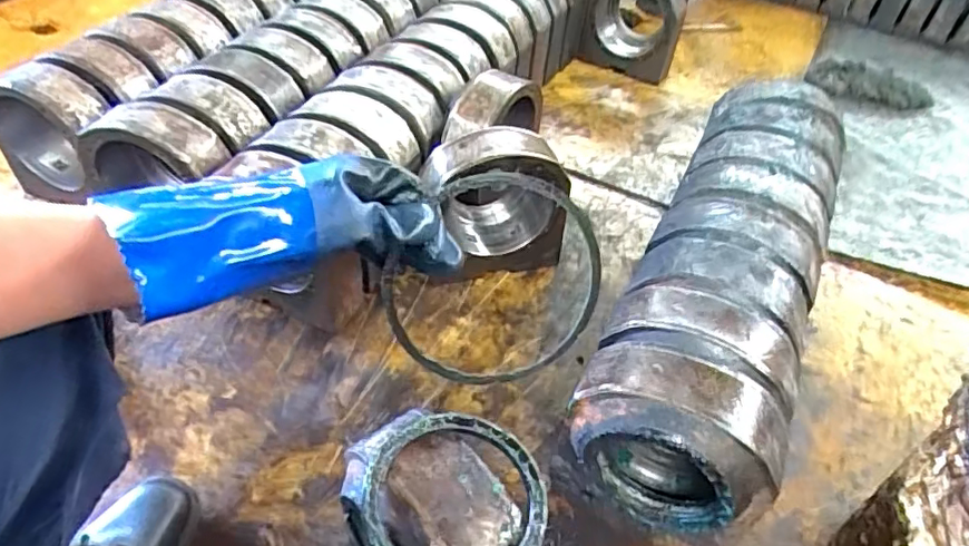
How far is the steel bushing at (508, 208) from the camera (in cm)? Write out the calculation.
Opposite edges: (464, 134), (525, 246)
Actual span ≈ 20.8 cm
Span in the image = √((525 - 464)² + (246 - 134)²) = 128 px
Focal length ≈ 640 px
Distance = focal length × actual span / span in the image = 640 × 20.8 / 128 = 104.0 cm
